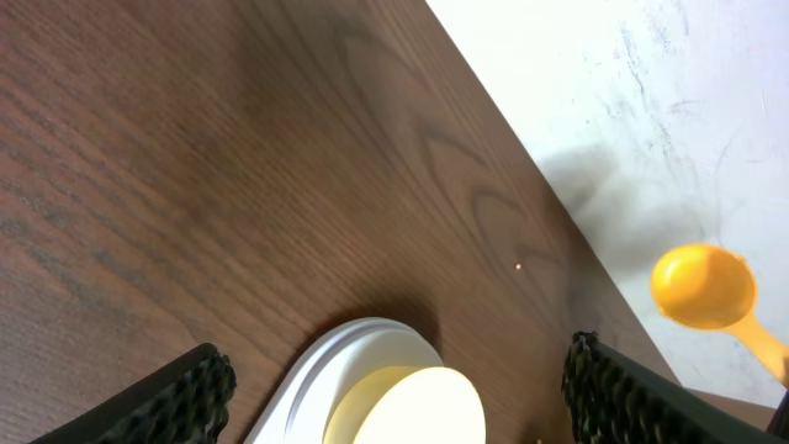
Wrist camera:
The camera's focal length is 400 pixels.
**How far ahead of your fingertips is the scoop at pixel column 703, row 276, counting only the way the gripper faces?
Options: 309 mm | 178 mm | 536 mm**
178 mm

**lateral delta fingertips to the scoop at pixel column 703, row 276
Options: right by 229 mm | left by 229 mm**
right by 229 mm

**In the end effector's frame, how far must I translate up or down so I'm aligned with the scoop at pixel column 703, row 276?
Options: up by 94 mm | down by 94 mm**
down by 94 mm

